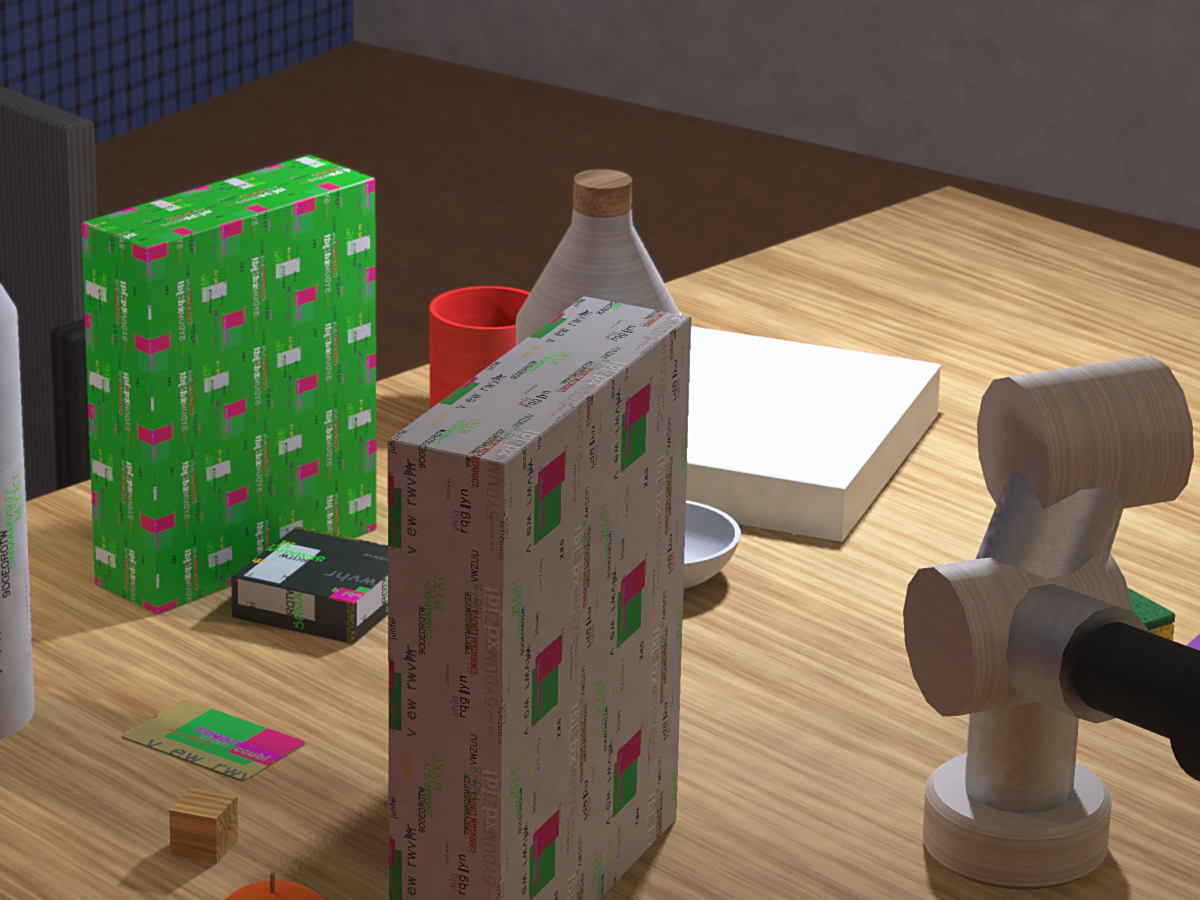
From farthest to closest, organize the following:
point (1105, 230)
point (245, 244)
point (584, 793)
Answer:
point (1105, 230) > point (245, 244) > point (584, 793)

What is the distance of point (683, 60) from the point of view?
591.1 cm

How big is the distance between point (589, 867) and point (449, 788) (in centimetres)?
13.3

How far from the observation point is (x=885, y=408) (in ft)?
7.96

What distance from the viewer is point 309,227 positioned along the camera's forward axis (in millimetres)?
2216

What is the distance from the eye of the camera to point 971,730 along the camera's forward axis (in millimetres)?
1953

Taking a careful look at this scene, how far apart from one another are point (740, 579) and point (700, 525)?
0.05 metres

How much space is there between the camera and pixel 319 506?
229.0 cm

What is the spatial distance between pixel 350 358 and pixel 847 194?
339.9 cm

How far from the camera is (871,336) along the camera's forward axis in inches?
103.93

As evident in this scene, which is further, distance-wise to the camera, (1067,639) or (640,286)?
(640,286)

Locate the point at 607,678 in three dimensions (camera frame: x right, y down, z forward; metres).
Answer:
(0.004, 0.112, 1.884)

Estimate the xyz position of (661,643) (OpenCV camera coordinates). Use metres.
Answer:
(0.031, 0.097, 1.941)

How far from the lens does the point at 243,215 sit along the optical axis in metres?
2.18

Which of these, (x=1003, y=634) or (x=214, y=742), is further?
(x=214, y=742)

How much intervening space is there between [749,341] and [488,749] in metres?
0.79

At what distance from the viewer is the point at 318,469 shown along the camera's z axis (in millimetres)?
2280

